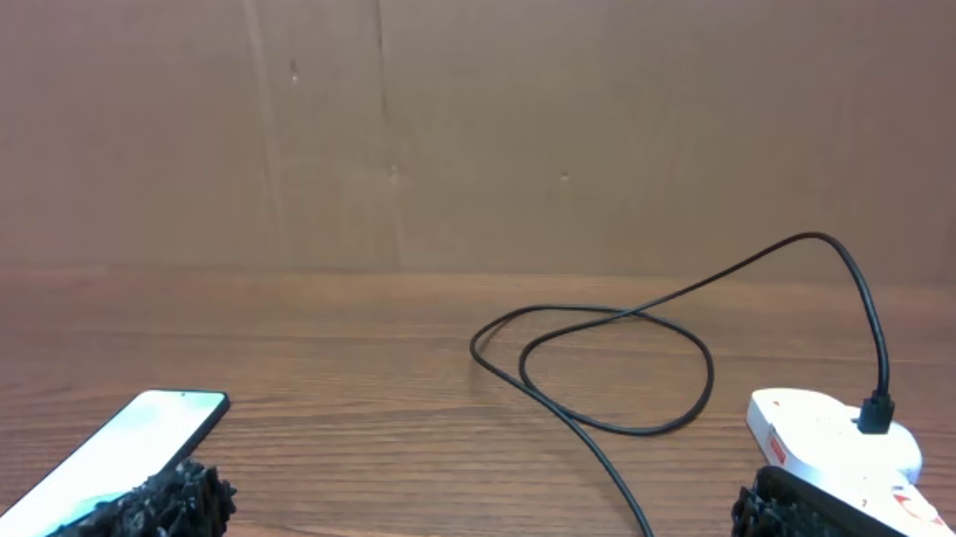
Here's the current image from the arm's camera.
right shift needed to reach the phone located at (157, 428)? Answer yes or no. no
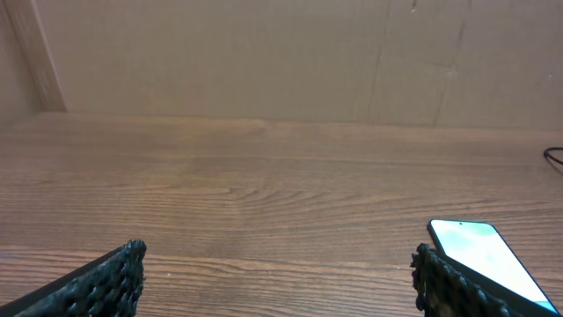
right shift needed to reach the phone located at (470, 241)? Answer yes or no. yes
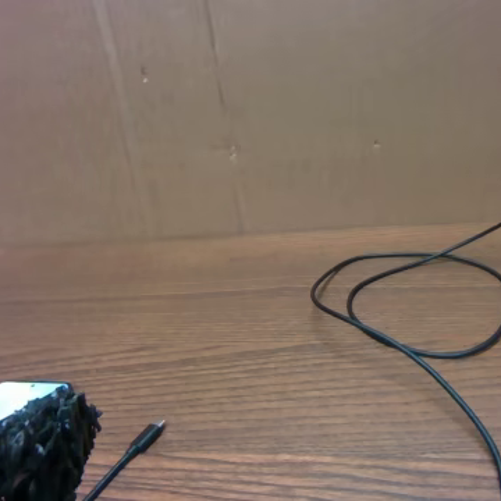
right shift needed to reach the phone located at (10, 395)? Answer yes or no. no
